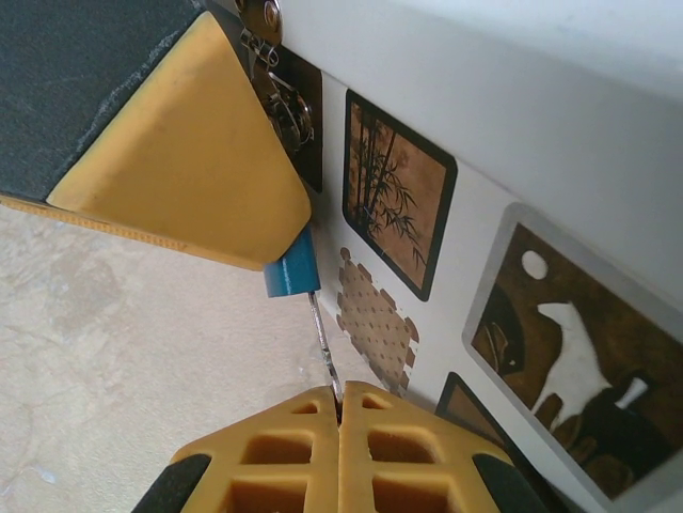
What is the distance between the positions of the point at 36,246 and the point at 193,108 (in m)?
0.284

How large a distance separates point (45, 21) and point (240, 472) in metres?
0.066

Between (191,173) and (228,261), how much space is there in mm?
19

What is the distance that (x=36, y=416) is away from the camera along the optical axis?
0.200 m

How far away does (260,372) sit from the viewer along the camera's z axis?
18.3cm

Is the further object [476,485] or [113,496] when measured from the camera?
[113,496]

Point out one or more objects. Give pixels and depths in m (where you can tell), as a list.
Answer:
- padlock (290, 269): 0.087 m
- table (107, 353): 0.211 m
- key (324, 347)
- white box (555, 128)
- small metal latch (280, 91): 0.085 m

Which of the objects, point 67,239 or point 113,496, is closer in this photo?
point 113,496

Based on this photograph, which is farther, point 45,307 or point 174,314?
point 45,307

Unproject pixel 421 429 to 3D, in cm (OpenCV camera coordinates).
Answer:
(1.4, 3.0, 7.2)

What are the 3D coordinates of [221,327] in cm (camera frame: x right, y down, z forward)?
(-5.7, 3.5, 20.2)

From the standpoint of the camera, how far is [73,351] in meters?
0.218

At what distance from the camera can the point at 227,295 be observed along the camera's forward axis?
21.2cm

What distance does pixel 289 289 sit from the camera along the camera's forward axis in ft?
0.289

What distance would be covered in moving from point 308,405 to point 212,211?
0.042 meters

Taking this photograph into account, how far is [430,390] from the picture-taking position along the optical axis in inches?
3.24

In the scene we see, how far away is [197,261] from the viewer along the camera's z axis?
0.759 ft

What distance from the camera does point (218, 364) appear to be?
0.625ft
